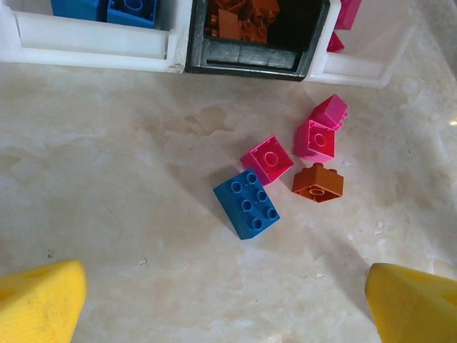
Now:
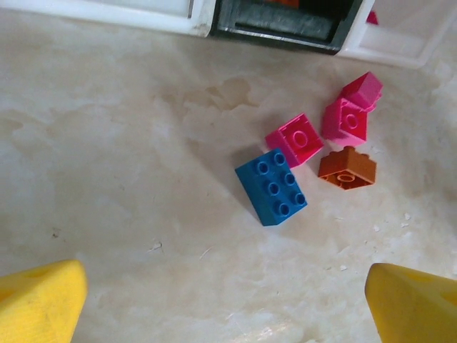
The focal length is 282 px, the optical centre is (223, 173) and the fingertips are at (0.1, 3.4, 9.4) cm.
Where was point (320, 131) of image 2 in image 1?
[293, 150]
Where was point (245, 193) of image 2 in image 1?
[223, 210]
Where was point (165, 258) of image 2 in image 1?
[150, 272]
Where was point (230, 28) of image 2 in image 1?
[203, 65]
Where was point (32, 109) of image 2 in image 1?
[29, 145]
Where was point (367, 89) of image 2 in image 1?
[332, 110]
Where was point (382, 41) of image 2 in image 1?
[345, 67]
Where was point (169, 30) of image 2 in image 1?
[148, 70]
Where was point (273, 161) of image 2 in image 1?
[245, 181]
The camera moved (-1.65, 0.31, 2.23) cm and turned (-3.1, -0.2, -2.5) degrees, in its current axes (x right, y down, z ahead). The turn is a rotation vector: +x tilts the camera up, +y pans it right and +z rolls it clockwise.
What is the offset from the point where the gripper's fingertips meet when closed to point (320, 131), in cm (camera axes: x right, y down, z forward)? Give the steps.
Same point in image 1: (293, 150)
Lens distortion: small
With the camera's turn undone = (293, 150) rotated by (3.1, 0.2, 2.5) degrees = (296, 138)
Disparity in x = 296 - 320 = -24 px
Pixels from centre = 296 - 223 = 73 px
Depth = (focal length * move right - pixels from centre * move ahead) / disparity = (282 * (-1.65) - 73 * 2.23) / (-24) = (-465.3 - 162.79) / (-24) = -628.09 / (-24) = 26.2 cm
Right of the camera = (x - centre x) * depth / focal length = (320 - 223) * 26.2 / 282 = 9.0 cm
Down from the camera = (y - centre y) * depth / focal length = (131 - 173) * 26.2 / 282 = -3.9 cm
Offset = (right, down, depth) - fingertips = (9.0, -3.9, 26.2) - (0.1, 3.4, 9.4) = (8.9, -7.3, 16.8) cm
Between the fingers? no
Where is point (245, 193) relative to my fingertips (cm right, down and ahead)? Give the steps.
Same point in image 1: (223, 210)
Lens distortion: small
With the camera's turn undone = (223, 210) rotated by (3.1, 0.2, 2.5) degrees = (223, 195)
Disparity in x = 223 - 245 = -22 px
Pixels from centre = 223 - 223 = 0 px
Depth = (focal length * move right - pixels from centre * move ahead) / disparity = (282 * (-1.65) - 0 * 2.23) / (-22) = (-465.3 - 0) / (-22) = -465.3 / (-22) = 21.2 cm
Right of the camera = (x - centre x) * depth / focal length = (245 - 223) * 21.2 / 282 = 1.7 cm
Down from the camera = (y - centre y) * depth / focal length = (193 - 173) * 21.2 / 282 = 1.5 cm
Offset = (right, down, depth) - fingertips = (1.7, 1.5, 21.2) - (0.1, 3.4, 9.4) = (1.6, -1.9, 11.8) cm
Between the fingers? no
